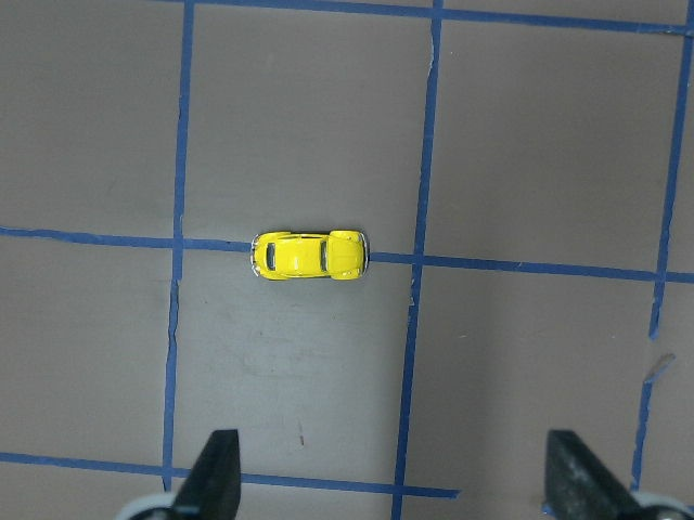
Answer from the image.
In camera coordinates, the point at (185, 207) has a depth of 500 mm.
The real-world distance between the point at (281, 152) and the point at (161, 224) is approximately 141 mm.
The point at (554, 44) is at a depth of 481 mm.
